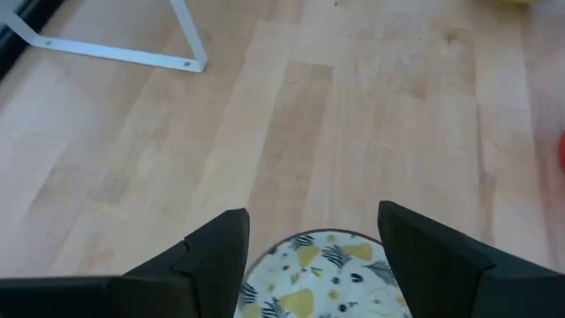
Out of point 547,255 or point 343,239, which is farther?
point 547,255

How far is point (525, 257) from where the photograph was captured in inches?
8.42

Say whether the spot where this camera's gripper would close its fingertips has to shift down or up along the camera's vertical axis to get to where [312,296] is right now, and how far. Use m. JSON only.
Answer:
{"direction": "down", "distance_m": 0.075}

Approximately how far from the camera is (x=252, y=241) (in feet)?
0.749

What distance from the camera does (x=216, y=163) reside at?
10.11 inches

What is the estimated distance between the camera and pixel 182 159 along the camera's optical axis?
26.0 centimetres

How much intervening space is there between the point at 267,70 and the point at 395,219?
9.44 inches

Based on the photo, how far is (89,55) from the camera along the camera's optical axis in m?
0.315

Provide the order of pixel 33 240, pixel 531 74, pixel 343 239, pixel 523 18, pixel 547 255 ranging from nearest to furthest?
pixel 343 239
pixel 547 255
pixel 33 240
pixel 531 74
pixel 523 18

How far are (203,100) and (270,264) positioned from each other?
0.594 ft

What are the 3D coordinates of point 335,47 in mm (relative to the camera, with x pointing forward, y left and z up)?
(305, -54, 123)

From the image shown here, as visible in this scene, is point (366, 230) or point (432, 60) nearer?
point (366, 230)

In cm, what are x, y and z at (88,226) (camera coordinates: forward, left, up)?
(23.9, 16.6, -5.4)

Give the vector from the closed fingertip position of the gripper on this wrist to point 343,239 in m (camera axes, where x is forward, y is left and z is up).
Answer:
(0.066, -0.026, -0.029)

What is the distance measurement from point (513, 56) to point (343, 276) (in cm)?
28.3

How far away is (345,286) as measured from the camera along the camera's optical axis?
19.7cm

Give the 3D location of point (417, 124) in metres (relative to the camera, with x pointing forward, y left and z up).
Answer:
(0.263, -0.122, 0.035)

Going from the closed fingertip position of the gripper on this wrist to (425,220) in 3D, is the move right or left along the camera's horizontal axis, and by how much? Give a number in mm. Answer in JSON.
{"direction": "right", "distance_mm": 32}

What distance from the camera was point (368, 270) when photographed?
187 mm

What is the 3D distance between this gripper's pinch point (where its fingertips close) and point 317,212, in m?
0.129

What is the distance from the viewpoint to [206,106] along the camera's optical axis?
0.282 m

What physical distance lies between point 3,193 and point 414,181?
0.364 metres

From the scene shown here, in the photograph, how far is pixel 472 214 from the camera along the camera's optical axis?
22.8 cm

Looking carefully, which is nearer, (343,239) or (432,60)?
(343,239)

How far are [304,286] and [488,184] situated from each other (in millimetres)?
176

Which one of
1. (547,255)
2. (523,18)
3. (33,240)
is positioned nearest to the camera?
(547,255)

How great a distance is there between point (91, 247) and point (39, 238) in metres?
0.048
